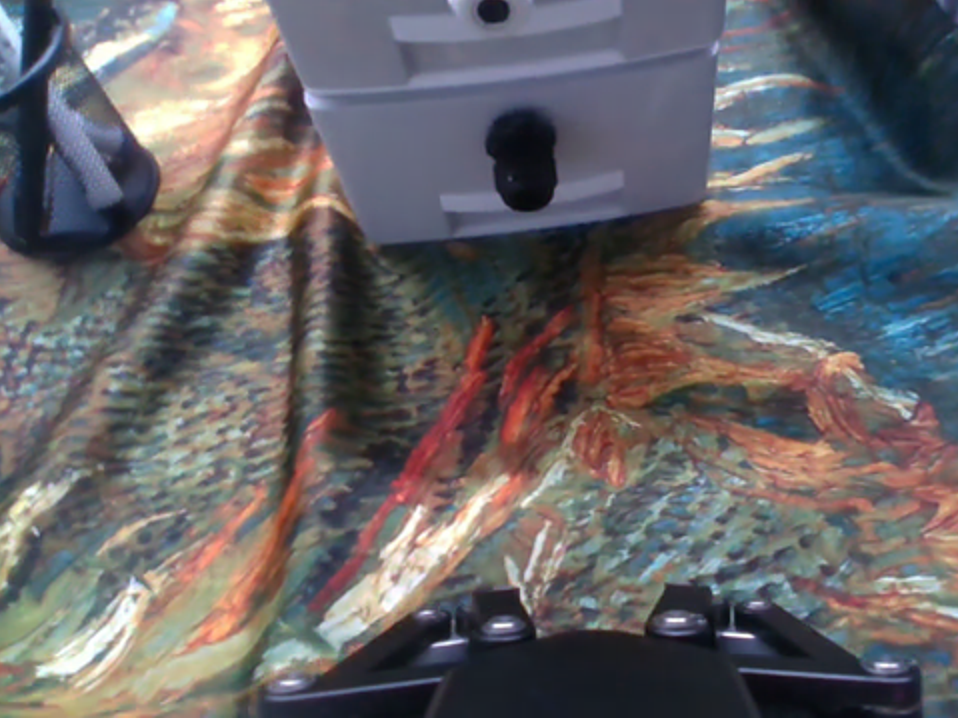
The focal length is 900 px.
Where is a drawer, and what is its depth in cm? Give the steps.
Location: (629, 111)
Opposite edges: (338, 171), (710, 129)
Apparent size = sqrt((710 - 338)**2 + (171 - 129)**2) = 374 px
Physical size ~ 16.1 cm
Depth = focal length * physical size / apparent size = 900 * 16.1 / 374 = 38.7 cm
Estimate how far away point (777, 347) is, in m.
0.388
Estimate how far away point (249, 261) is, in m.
0.427
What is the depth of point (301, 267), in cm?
42.0
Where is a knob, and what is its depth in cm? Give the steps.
Location: (517, 141)
Opposite edges: (519, 110), (524, 210)
Apparent size = sqrt((524 - 519)**2 + (210 - 110)**2) = 100 px
Physical size ~ 4.1 cm
Depth = focal length * physical size / apparent size = 900 * 4.1 / 100 = 36.9 cm
